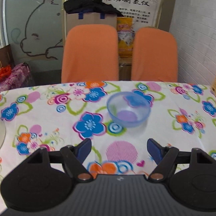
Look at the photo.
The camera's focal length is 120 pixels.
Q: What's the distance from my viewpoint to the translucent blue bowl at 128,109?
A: 33.1 centimetres
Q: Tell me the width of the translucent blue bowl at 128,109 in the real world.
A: 9.8 centimetres
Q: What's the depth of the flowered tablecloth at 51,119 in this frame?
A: 27.8 centimetres
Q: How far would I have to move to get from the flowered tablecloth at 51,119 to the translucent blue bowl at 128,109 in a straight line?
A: 20.7 centimetres
